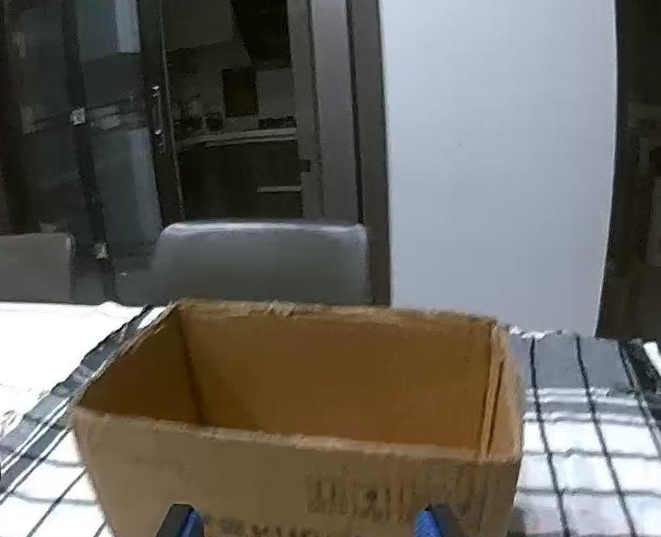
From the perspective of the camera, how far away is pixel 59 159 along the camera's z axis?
1797 mm

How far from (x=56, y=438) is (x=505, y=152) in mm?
1194

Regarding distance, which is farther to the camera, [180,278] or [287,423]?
[180,278]

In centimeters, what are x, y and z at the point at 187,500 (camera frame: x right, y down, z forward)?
(-7.4, 11.8, 25.3)

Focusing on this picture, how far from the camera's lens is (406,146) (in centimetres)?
137.6

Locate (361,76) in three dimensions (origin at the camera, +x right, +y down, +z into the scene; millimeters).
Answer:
(82, -504, 1348)

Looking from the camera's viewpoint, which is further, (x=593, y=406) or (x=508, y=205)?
(x=508, y=205)

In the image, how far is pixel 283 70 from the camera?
11.798ft

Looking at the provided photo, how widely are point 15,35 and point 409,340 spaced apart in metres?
2.035

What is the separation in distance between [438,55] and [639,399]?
1.029m

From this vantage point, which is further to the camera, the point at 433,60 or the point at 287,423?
the point at 433,60

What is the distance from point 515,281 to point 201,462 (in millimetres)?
1302

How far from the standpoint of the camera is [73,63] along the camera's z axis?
165.2 cm

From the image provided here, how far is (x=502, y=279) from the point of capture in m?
1.420

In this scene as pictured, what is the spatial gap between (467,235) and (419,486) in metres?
1.250

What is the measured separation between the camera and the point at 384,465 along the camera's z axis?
0.709 feet

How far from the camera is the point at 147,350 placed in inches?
13.52

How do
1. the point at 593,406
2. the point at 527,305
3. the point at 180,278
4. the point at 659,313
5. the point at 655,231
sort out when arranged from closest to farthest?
1. the point at 593,406
2. the point at 180,278
3. the point at 527,305
4. the point at 659,313
5. the point at 655,231

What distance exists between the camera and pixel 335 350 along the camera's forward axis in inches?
14.46

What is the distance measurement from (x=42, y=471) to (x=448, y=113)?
120.4 centimetres

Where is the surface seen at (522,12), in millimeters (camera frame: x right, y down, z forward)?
(467, -652, 1178)

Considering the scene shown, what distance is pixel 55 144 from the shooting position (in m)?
1.781

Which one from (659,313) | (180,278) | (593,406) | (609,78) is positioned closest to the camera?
(593,406)
